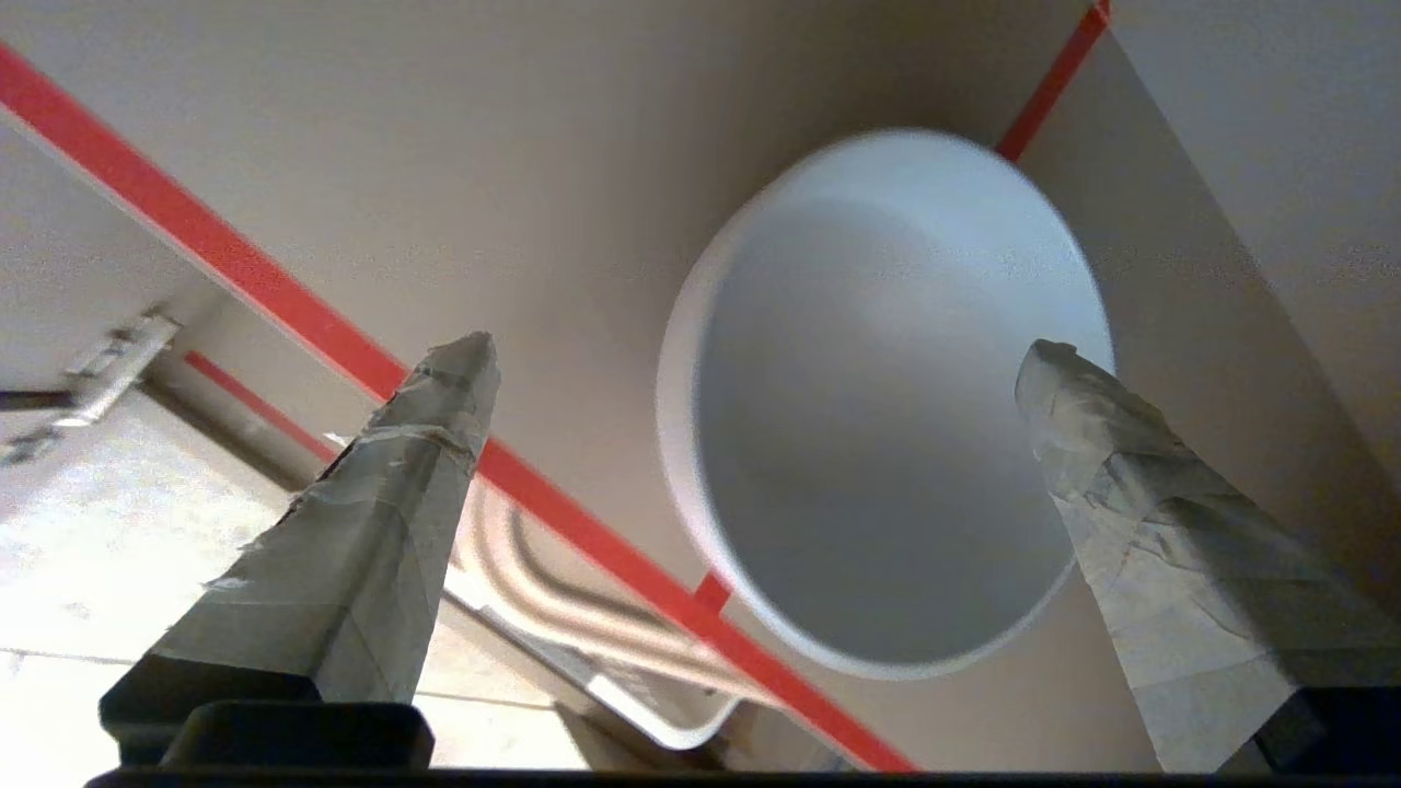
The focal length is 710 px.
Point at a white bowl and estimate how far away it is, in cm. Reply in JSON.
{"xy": [878, 288], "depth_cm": 18.7}
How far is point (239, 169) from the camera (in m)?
0.149
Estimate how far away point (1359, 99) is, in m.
0.227
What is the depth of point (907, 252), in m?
0.179
